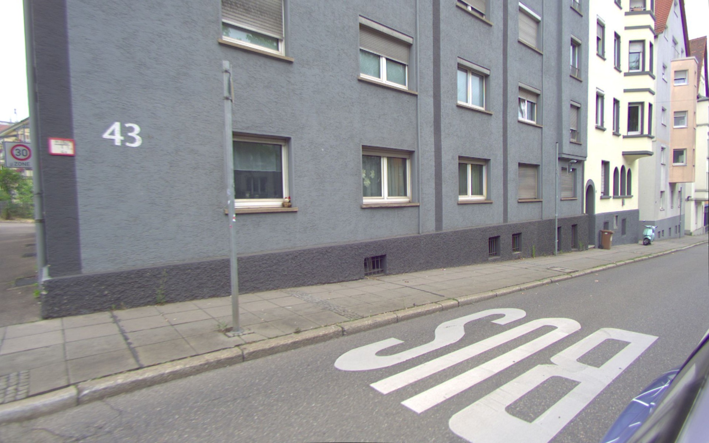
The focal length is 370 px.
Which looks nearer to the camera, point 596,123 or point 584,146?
point 584,146

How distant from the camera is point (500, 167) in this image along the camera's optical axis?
462 inches

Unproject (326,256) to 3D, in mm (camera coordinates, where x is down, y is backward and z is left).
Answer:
(753, -7252, 453)

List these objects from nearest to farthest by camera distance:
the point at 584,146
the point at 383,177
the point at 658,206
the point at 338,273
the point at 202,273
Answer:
the point at 202,273 < the point at 338,273 < the point at 383,177 < the point at 584,146 < the point at 658,206

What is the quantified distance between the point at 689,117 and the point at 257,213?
1428 inches

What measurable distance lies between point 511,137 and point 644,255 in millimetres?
8179

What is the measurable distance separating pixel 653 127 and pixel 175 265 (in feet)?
86.2

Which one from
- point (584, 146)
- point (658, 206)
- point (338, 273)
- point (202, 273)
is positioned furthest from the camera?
point (658, 206)

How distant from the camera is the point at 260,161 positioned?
22.3ft

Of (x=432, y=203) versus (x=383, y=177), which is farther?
(x=432, y=203)

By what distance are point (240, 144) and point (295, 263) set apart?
2.29 meters

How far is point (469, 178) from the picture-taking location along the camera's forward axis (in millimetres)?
10944

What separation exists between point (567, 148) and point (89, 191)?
1579 centimetres

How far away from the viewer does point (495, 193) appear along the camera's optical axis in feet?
37.9

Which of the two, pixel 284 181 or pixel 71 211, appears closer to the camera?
pixel 71 211

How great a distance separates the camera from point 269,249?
21.3 ft

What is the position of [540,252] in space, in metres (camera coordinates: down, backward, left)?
(1.25, -13.55, -7.05)

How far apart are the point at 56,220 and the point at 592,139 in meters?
19.8

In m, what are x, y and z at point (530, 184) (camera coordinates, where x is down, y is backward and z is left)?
(-1.15, -13.42, -6.60)

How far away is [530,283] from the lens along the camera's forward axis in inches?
320

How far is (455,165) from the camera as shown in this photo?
10130 mm

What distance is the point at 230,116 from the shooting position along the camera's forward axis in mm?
4115

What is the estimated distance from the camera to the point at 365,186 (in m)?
8.43
